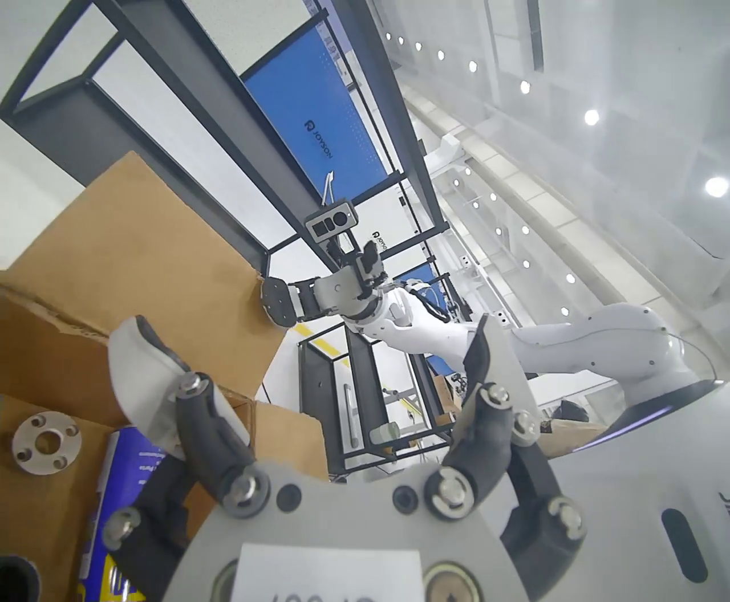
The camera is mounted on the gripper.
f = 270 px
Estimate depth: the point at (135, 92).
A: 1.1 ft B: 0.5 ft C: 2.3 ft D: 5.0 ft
D
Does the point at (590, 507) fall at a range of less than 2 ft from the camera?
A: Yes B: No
A
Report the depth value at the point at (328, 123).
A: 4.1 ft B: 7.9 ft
B
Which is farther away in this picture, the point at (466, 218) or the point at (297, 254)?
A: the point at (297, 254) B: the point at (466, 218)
B
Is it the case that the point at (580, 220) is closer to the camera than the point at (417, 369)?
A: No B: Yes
A
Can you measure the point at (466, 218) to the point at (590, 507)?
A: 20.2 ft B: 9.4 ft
A
